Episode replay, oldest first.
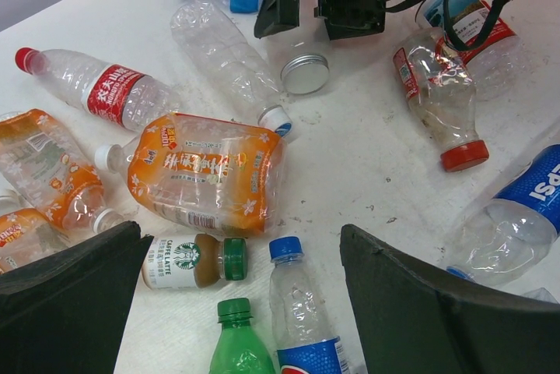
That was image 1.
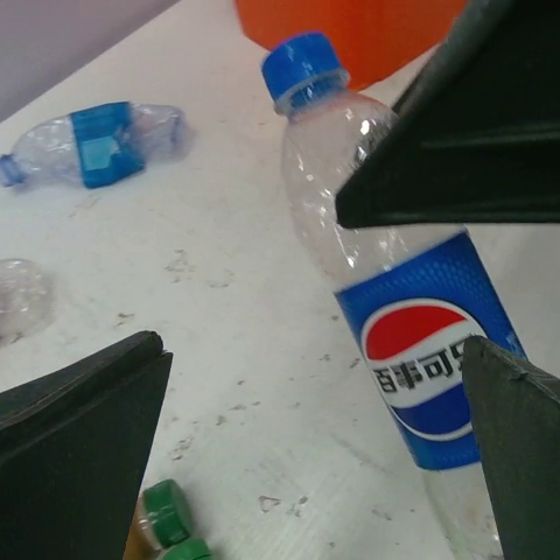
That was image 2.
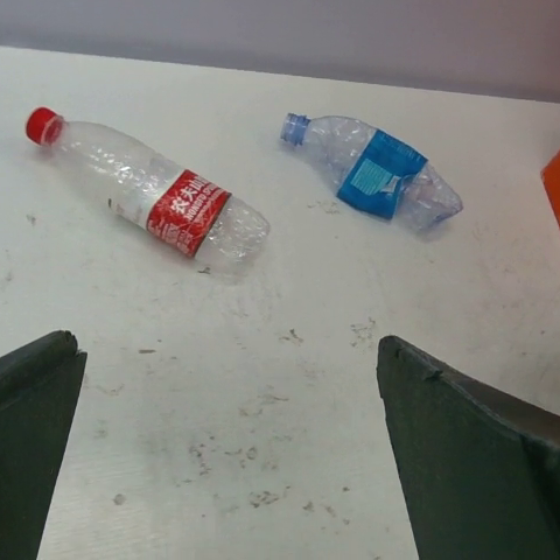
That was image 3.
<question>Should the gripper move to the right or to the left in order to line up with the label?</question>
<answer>Right.</answer>
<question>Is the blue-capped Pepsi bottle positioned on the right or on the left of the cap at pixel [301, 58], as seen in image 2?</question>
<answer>Right.</answer>
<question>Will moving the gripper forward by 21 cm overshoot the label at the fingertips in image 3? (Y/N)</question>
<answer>N.</answer>
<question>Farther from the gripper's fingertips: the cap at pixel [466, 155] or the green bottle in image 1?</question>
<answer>The cap.</answer>
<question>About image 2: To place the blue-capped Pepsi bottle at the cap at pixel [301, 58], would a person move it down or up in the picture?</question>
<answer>Up.</answer>
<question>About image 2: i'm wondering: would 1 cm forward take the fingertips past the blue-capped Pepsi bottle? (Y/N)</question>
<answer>N.</answer>
